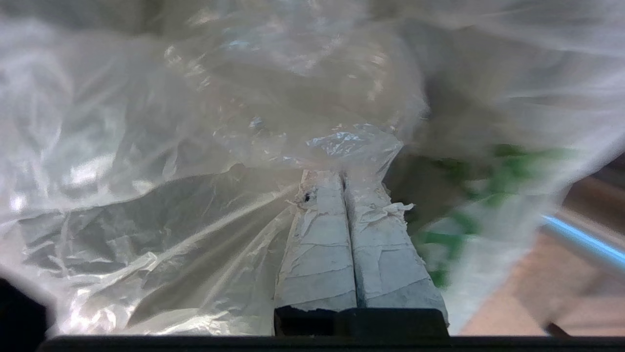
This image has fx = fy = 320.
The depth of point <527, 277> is 70.2 centimetres.
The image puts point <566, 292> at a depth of 78.0 centimetres.
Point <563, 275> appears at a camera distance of 74.7 centimetres.
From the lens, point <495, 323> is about 74.3 centimetres away.
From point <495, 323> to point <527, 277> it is 13.8 centimetres.
